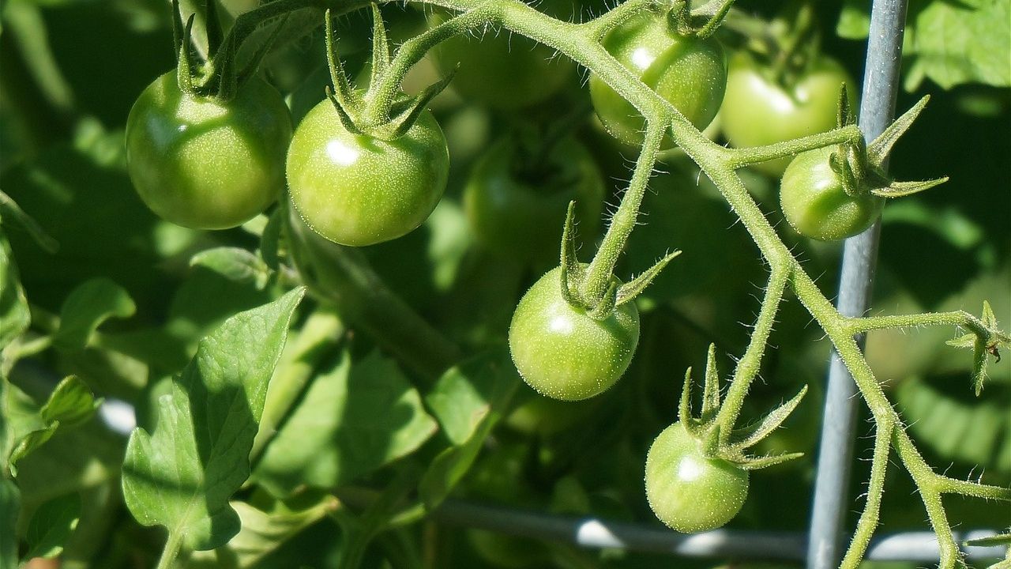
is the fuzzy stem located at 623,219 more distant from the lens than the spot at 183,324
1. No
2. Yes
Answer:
1
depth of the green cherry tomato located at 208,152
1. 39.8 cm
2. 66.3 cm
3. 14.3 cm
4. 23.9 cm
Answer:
4
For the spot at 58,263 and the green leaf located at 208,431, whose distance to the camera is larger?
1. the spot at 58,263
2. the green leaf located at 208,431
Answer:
1
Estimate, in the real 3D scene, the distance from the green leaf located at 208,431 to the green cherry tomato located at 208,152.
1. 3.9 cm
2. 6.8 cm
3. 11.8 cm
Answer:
1
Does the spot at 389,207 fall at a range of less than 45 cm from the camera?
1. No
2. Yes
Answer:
2
